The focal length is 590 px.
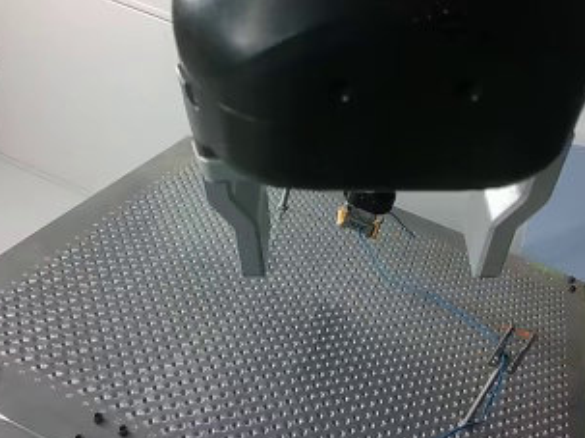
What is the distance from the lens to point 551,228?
1178 mm

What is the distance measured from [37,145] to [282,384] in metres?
1.63

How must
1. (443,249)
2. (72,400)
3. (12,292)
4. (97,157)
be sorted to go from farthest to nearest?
(97,157), (443,249), (12,292), (72,400)

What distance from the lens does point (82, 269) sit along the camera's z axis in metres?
0.80

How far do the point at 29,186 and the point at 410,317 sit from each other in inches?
62.49

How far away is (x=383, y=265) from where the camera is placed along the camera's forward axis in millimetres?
964

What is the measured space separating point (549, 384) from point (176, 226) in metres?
0.60

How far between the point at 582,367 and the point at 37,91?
1.74 meters

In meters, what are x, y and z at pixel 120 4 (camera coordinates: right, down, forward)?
(-0.468, -0.586, 1.659)

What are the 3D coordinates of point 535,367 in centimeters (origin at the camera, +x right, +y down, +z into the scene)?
(35.6, 21.8, 83.6)

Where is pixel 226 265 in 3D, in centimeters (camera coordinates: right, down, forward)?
(-9.7, 6.9, 87.4)

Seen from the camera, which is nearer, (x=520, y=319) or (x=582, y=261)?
(x=520, y=319)

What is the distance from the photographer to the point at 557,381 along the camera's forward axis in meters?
0.82

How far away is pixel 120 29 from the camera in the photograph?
1697 millimetres

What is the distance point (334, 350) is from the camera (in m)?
0.78

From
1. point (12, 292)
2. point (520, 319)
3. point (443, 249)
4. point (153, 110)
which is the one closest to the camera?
point (12, 292)

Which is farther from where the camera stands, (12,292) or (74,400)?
(12,292)

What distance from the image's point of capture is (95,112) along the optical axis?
1.87 metres

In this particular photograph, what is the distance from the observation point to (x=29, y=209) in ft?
6.32

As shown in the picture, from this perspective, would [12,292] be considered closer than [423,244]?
Yes

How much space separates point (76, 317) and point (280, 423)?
28.1 centimetres

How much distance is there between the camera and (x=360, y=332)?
32.10 inches

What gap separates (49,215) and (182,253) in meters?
1.22
